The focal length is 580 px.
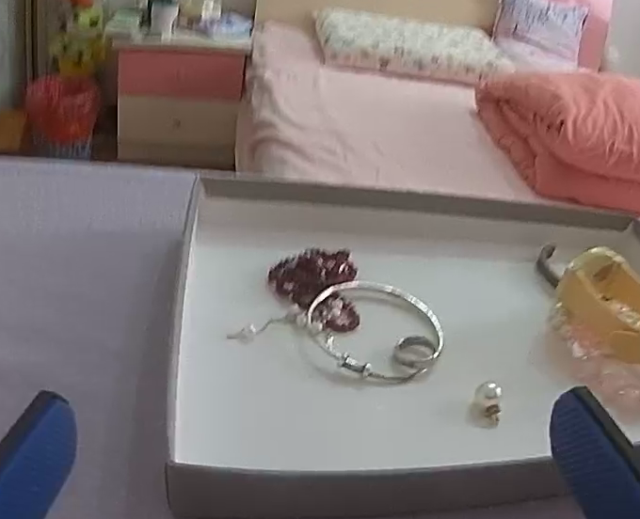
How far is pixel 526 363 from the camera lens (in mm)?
289

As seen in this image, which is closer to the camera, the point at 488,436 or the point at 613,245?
the point at 488,436

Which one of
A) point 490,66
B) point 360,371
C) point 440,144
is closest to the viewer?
point 360,371

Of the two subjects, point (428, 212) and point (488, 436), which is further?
point (428, 212)

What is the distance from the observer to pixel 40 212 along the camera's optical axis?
0.341m

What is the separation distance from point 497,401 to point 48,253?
254 millimetres

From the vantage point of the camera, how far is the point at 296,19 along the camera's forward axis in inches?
79.54

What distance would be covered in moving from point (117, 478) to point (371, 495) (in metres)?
0.096

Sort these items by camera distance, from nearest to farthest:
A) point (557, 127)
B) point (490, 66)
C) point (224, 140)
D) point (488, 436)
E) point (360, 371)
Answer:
point (488, 436)
point (360, 371)
point (557, 127)
point (490, 66)
point (224, 140)

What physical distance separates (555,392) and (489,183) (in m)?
1.009

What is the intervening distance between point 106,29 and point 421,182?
1.282m

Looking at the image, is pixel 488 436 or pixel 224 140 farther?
pixel 224 140

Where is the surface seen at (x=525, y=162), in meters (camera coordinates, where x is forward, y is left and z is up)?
(1.302, -0.489, 0.229)

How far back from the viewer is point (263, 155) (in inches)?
49.50

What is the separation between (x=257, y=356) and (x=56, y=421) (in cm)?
17.2

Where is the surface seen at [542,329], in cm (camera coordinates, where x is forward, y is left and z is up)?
(31.6, -12.8, -4.1)

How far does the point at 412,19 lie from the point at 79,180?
1.971m

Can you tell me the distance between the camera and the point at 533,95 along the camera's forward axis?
1.272 meters

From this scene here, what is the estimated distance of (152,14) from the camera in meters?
1.802

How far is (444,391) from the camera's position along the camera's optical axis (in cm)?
26.5

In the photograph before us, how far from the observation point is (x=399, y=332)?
29.8cm

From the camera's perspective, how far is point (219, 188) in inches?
13.54

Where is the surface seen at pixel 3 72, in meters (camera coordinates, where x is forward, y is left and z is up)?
(1.730, 1.109, 0.645)
